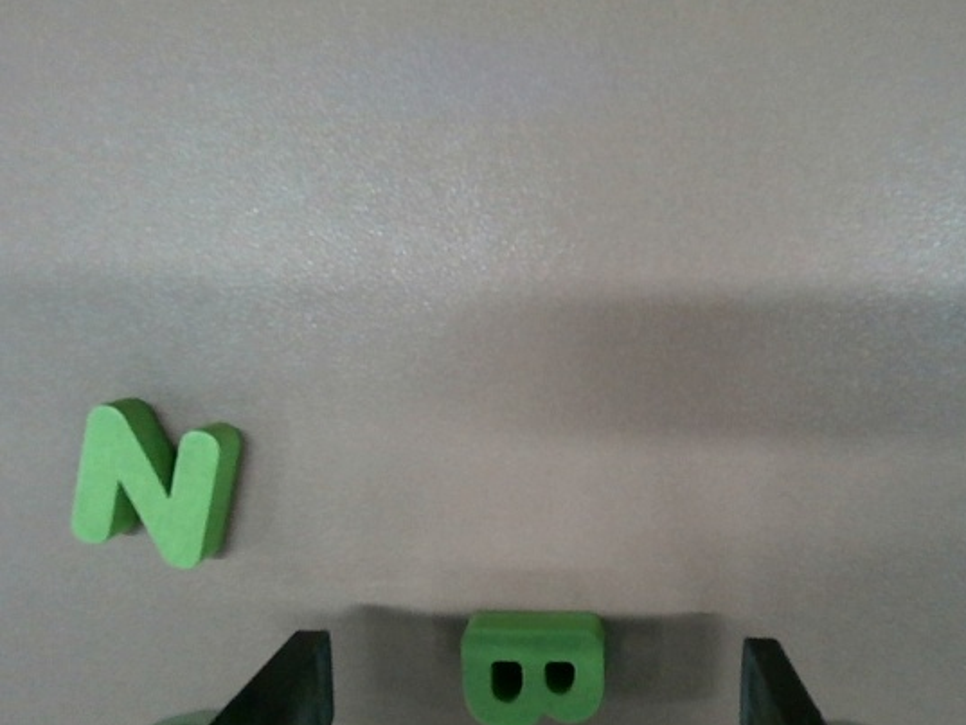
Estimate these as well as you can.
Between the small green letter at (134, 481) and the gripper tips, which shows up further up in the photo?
the small green letter at (134, 481)
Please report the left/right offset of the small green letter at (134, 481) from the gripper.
left 0.086 metres
